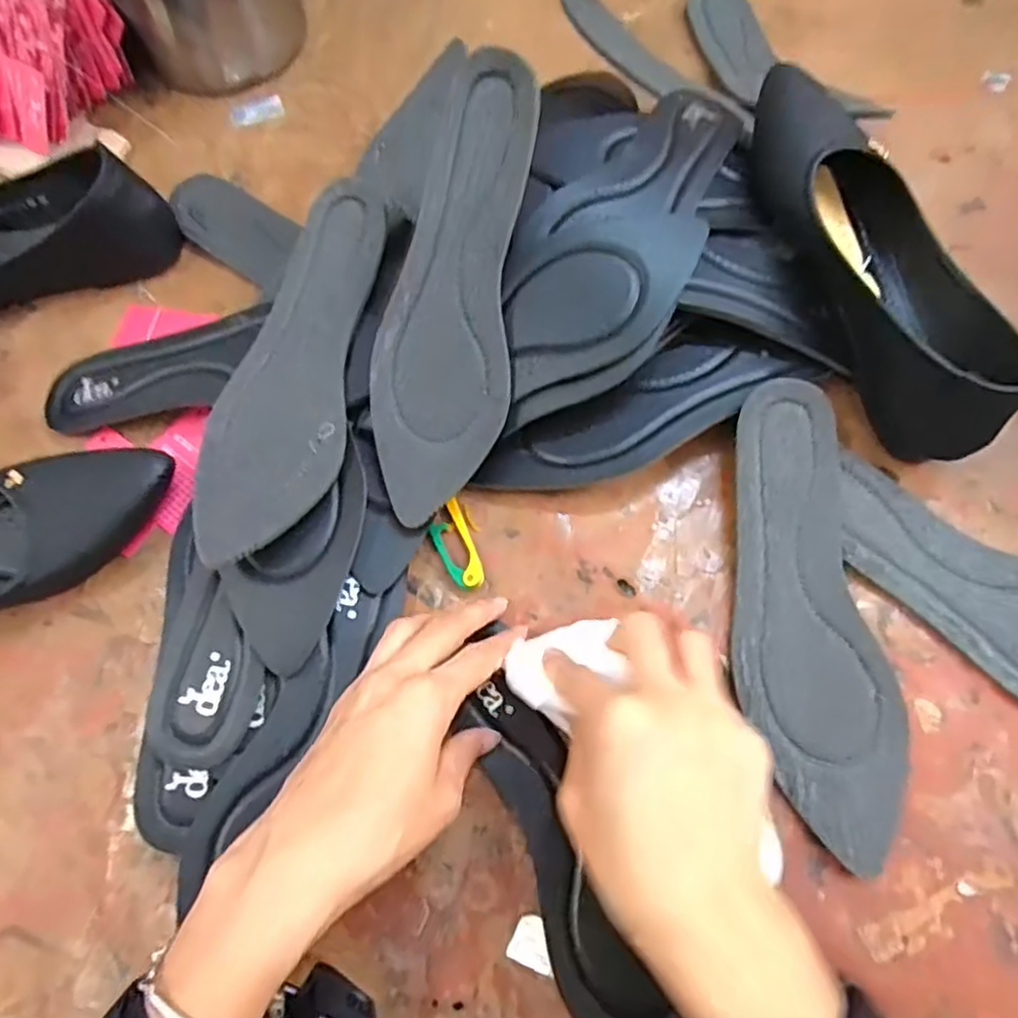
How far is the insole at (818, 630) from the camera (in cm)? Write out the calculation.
Edge pixels: (758, 386), (875, 877)
Real span ≈ 26.5 cm
Apparent span = √((875 - 758)² + (877 - 386)²) = 505 px
Focal length ≈ 670 px
Distance from the camera = focal length × real span / apparent span = 670 × 26.5 / 505 = 35.2 cm
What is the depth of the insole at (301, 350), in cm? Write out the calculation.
Edge pixels: (335, 183), (249, 555)
Real span ≈ 22.3 cm
Apparent span = √((335 - 249)² + (555 - 183)²) = 382 px
Distance from the camera = focal length × real span / apparent span = 670 × 22.3 / 382 = 39.1 cm
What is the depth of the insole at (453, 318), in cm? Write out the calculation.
Edge pixels: (471, 55), (421, 526)
Real span ≈ 25.6 cm
Apparent span = √((471 - 421)² + (526 - 55)²) = 474 px
Distance from the camera = focal length × real span / apparent span = 670 × 25.6 / 474 = 36.2 cm
